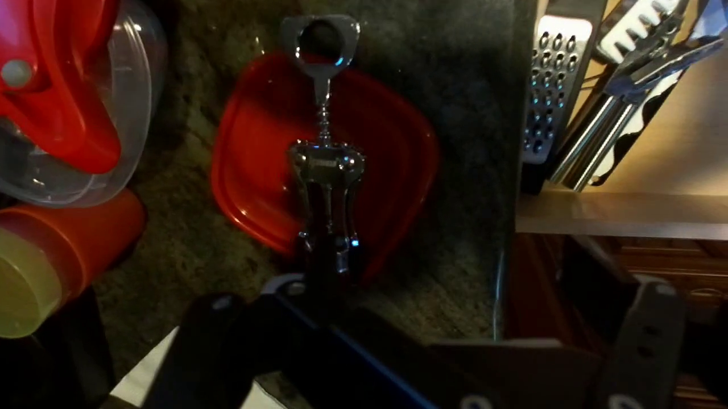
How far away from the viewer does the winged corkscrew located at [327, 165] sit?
Around 286 millimeters.
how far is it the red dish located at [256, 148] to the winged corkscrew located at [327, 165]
It's about 64 millimeters.
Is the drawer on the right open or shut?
The drawer is open, with the utensils inside it showing.
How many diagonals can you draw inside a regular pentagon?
A pentagon has five diagonals.
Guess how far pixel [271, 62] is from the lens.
It's roughly 281 millimeters from the lens.
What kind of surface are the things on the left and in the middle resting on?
They are on a dark, mottled countertop that looks like stone.
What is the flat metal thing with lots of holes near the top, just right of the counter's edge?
A grater
